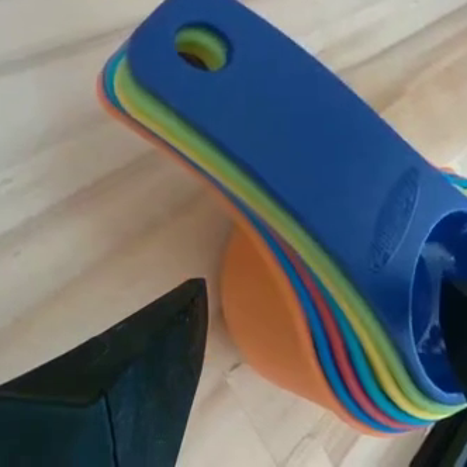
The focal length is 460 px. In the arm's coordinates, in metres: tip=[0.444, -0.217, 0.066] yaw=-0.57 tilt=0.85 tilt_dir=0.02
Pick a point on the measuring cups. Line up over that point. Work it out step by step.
Measuring cups: pixel (318, 242)
Spot straight below the gripper: (327, 292)
Offset right in the image ≈ -0.013 m
Offset up in the image ≈ 0.012 m
Image right, in the arm's axes = (cos(yaw), sin(yaw)) = (cos(-0.57), sin(-0.57)) = (0.842, -0.540)
Image up, in the arm's axes = (-sin(yaw), cos(yaw)) = (0.540, 0.842)
Move = offset right × image right + offset up × image up = -0.013 × (0.842, -0.540) + 0.012 × (0.540, 0.842) = (-0.004, 0.017) m
Target = tip + move = (0.444, -0.217) + (-0.004, 0.017) = (0.440, -0.200) m
Distance to move = √((-0.004)² + 0.017²) = 0.017 m
Lined up before moving (within 0.02 m)? 0.017 < 0.02, so yes
